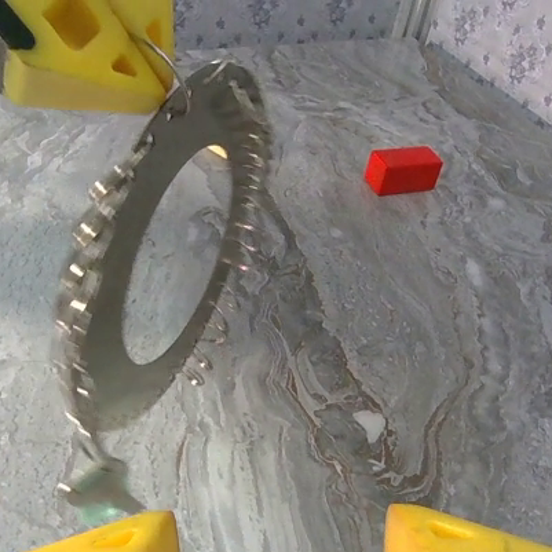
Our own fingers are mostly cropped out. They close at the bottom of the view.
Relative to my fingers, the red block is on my right.
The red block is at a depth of 0.468 m.
